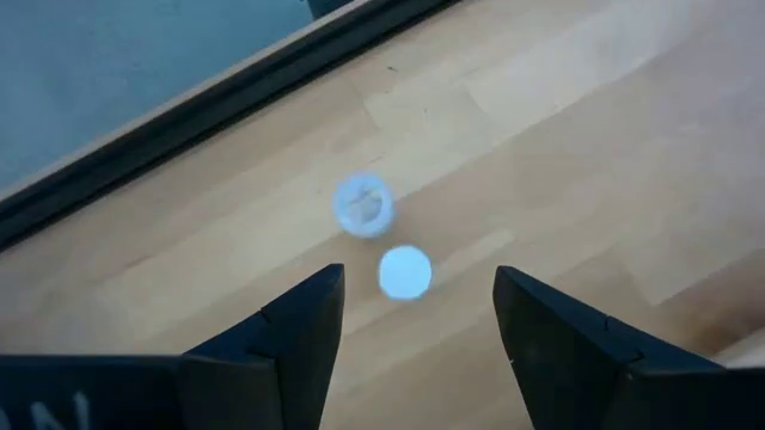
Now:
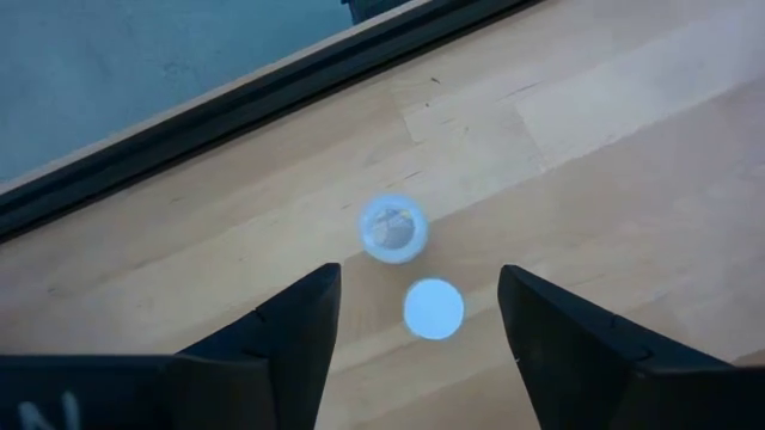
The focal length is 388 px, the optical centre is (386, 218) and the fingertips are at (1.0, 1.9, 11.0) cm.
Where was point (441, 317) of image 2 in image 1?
[412, 280]
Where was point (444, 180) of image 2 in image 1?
[408, 160]
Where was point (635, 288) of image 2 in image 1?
[585, 243]
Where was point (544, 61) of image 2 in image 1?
[491, 43]
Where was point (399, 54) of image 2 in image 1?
[358, 46]
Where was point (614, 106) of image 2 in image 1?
[556, 80]
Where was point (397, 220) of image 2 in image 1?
[367, 197]
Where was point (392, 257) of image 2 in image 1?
[366, 231]
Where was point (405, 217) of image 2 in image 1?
[375, 196]
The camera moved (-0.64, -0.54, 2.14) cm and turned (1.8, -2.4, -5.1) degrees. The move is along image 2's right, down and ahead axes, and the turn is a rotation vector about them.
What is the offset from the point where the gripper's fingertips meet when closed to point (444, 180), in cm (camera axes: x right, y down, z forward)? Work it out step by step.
Same point in image 1: (408, 160)
Lens distortion: small
With the camera's turn undone = (408, 160) rotated by (-1.8, 2.4, 5.1) degrees = (429, 175)
Shift in x = 429 − 444 = -15 px
Pixels from centre = 429 − 386 = 43 px
Depth = (focal length × move right − pixels from centre × move ahead) ÷ shift = (388 × (-0.64) − 43 × 2.14) ÷ (-15) = (-248.32 − 92.02) ÷ (-15) = -340.34 ÷ (-15) = 22.7 cm
Right of the camera = (x − centre x) × depth ÷ focal length = (444 − 386) × 22.7 ÷ 388 = 3.4 cm
Down from the camera = (y − centre y) × depth ÷ focal length = (180 − 218) × 22.7 ÷ 388 = -2.2 cm
Offset = (right, down, depth) − fingertips = (3.4, -2.2, 22.7) − (1.0, 1.9, 11.0) = (2.4, -4.1, 11.7) cm
Between the fingers? no
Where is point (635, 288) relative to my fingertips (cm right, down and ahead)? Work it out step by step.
Same point in image 1: (585, 243)
Lens distortion: small
With the camera's turn undone = (585, 243) rotated by (-1.8, 2.4, 5.1) degrees = (603, 275)
Shift in x = 603 − 635 = -32 px
Pixels from centre = 603 − 386 = 217 px
Depth = (focal length × move right − pixels from centre × move ahead) ÷ shift = (388 × (-0.64) − 217 × 2.14) ÷ (-32) = (-248.32 − 464.38) ÷ (-32) = -712.7 ÷ (-32) = 22.3 cm
Right of the camera ≈ 14.5 cm
Down from the camera ≈ 4.1 cm
Offset = (right, down, depth) − fingertips = (14.5, 4.1, 22.3) − (1.0, 1.9, 11.0) = (13.5, 2.2, 11.3) cm
Between the fingers? no
